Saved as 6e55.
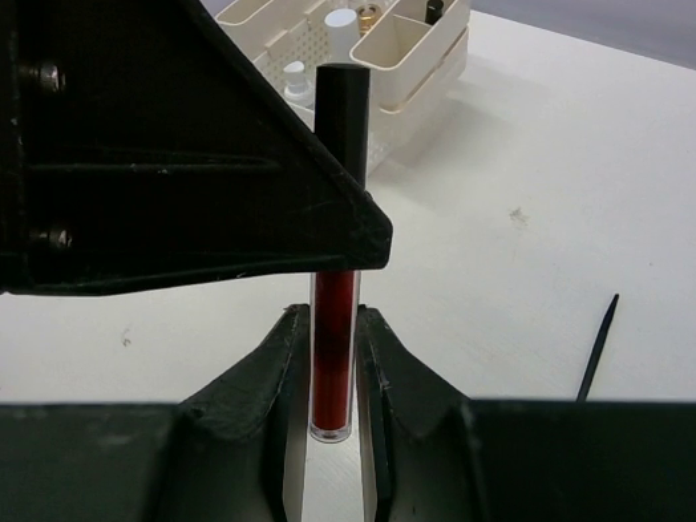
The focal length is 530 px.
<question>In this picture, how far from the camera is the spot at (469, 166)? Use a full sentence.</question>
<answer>Relative to the camera, the spot at (469, 166) sits at a depth of 49.7 centimeters.</answer>
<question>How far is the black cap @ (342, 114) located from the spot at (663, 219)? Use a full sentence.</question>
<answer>The direct distance between the black cap @ (342, 114) and the spot at (663, 219) works out to 39.7 centimeters.</answer>
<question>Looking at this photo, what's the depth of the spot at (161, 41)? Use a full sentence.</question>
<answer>As far as I can tell, the spot at (161, 41) is 9.7 centimeters from the camera.</answer>
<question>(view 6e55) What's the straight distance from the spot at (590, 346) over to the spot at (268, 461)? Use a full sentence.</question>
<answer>The spot at (590, 346) and the spot at (268, 461) sit about 36.2 centimeters from each other.</answer>
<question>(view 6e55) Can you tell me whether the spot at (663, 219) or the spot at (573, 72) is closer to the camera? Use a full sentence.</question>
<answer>Between the spot at (663, 219) and the spot at (573, 72), the one closer to the camera is the spot at (663, 219).</answer>
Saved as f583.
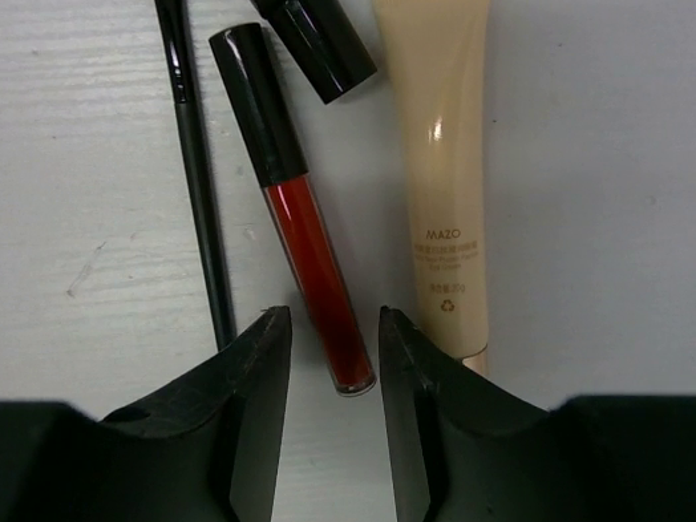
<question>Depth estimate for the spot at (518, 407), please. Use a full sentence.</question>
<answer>The depth at the spot at (518, 407) is 7.9 centimeters.</answer>
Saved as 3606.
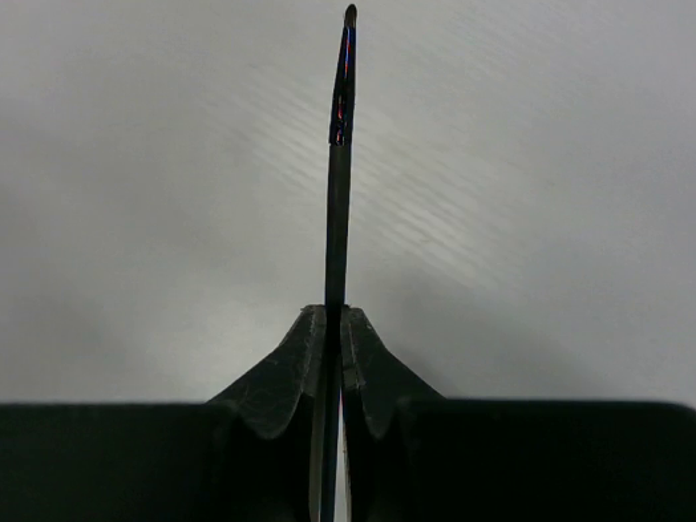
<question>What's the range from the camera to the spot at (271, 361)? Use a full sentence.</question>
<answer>Along the camera's viewing axis, the spot at (271, 361) is 10.0 centimeters out.</answer>
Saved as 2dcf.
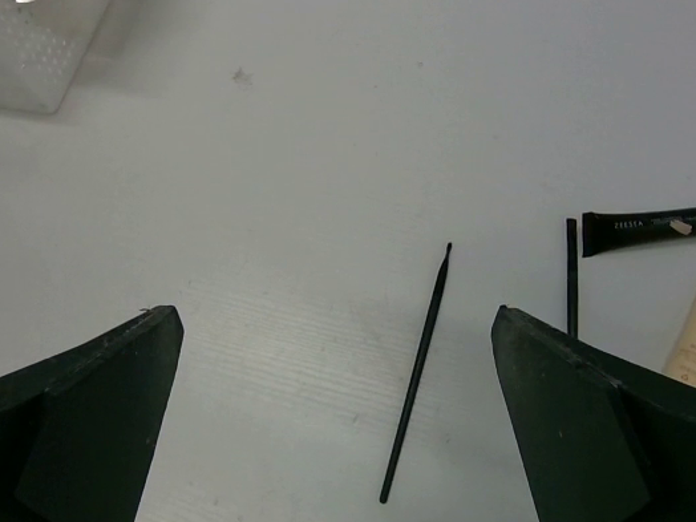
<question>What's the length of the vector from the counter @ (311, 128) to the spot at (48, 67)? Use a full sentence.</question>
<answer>As the crow flies, the counter @ (311, 128) to the spot at (48, 67) is 21.0 centimeters.</answer>
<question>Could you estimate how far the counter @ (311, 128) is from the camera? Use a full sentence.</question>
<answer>From the lens, the counter @ (311, 128) is about 38.5 centimeters away.</answer>
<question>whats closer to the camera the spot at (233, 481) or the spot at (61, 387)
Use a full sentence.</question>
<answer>Between the spot at (233, 481) and the spot at (61, 387), the one that comes first in depth is the spot at (61, 387).</answer>
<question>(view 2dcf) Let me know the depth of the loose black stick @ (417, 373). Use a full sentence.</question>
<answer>The image puts the loose black stick @ (417, 373) at a depth of 31.6 centimeters.</answer>
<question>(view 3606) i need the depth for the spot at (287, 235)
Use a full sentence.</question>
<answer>The z-distance from the camera to the spot at (287, 235) is 21.8 centimeters.</answer>
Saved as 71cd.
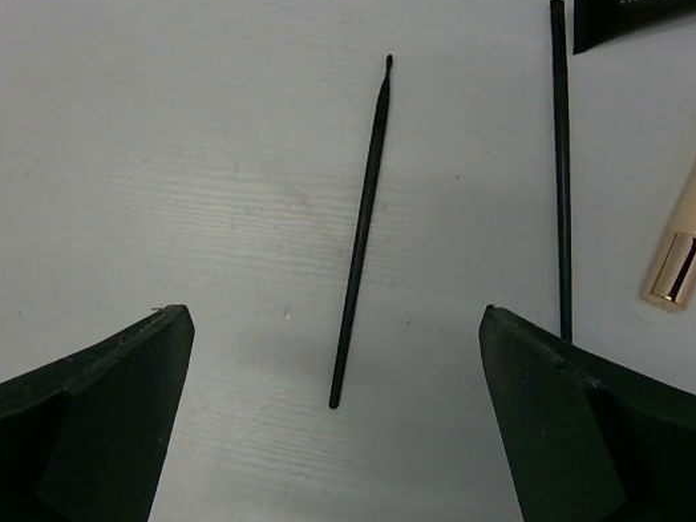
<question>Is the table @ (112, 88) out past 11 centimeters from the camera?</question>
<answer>Yes.</answer>
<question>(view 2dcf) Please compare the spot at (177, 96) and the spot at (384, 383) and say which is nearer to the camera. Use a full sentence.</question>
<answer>Out of the spot at (177, 96) and the spot at (384, 383), closest to the camera is the spot at (384, 383).</answer>
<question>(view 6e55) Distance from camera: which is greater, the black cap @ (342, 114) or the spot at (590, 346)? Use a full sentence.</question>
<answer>Of the black cap @ (342, 114) and the spot at (590, 346), the more remote from the camera is the spot at (590, 346).</answer>
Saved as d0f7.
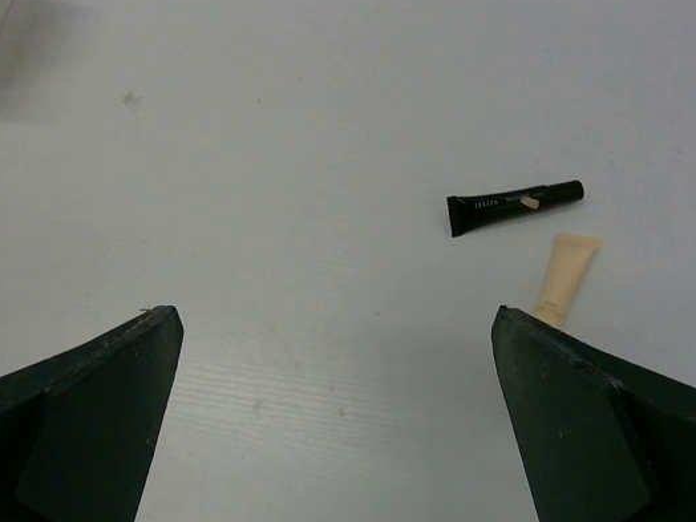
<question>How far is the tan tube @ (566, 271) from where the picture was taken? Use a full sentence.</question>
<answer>The depth at the tan tube @ (566, 271) is 35.4 centimeters.</answer>
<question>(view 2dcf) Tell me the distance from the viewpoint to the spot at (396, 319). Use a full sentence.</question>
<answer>The spot at (396, 319) has a depth from the camera of 33.0 centimeters.</answer>
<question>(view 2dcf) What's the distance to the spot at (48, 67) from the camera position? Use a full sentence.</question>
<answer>In camera coordinates, the spot at (48, 67) has a depth of 38.8 centimeters.</answer>
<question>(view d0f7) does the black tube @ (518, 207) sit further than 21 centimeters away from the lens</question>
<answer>Yes.</answer>
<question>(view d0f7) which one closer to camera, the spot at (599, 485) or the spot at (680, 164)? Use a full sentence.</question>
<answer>Of the spot at (599, 485) and the spot at (680, 164), nearest the camera position is the spot at (599, 485).</answer>
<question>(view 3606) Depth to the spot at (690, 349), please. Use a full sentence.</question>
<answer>Along the camera's viewing axis, the spot at (690, 349) is 19.9 centimeters out.</answer>
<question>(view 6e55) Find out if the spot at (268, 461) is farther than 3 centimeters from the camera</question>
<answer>Yes.</answer>
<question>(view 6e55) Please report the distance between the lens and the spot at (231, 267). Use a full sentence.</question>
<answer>The camera's distance to the spot at (231, 267) comes out to 11.7 centimeters.</answer>
